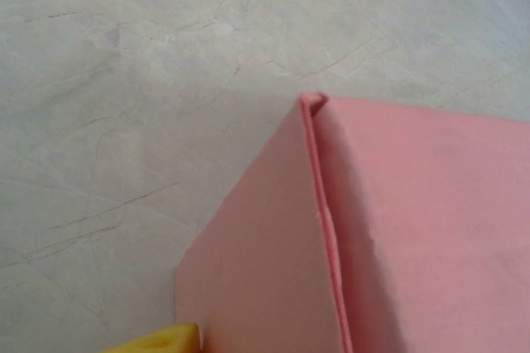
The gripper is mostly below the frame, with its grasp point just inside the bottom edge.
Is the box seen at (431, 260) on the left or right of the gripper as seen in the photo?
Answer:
right
